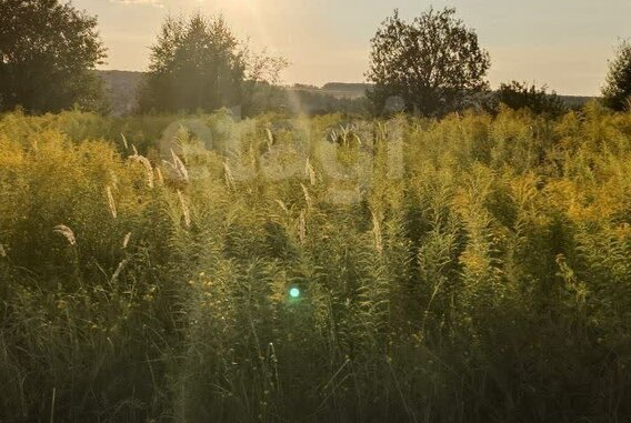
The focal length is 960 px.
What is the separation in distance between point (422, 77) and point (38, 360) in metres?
20.1

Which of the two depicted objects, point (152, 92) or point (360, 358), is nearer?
point (360, 358)

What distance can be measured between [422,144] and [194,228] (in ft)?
22.1

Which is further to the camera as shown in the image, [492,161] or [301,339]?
[492,161]

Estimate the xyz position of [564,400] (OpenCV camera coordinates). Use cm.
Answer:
(116, 88, 454)

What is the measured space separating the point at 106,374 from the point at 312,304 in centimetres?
108

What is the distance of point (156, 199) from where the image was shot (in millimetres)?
6293

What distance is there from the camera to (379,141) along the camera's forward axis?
12449mm

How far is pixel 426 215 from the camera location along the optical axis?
23.7 ft

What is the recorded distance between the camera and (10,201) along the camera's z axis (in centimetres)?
622

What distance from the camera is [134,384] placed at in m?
4.65

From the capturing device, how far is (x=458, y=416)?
4439 millimetres

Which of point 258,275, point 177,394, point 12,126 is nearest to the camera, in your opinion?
point 177,394

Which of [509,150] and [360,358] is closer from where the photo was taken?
[360,358]

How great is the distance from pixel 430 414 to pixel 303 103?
42.5m

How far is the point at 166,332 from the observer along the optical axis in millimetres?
5247

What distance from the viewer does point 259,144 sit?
1193 centimetres

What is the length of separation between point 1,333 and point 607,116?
13.3m

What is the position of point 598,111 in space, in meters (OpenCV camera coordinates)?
(4.93, -1.75, 16.97)

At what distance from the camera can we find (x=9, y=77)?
40164 mm

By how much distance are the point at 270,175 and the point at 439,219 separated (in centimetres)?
171

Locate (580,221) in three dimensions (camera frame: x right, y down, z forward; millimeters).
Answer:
(1492, 55, 5491)

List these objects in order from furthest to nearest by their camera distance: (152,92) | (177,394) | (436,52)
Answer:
1. (152,92)
2. (436,52)
3. (177,394)
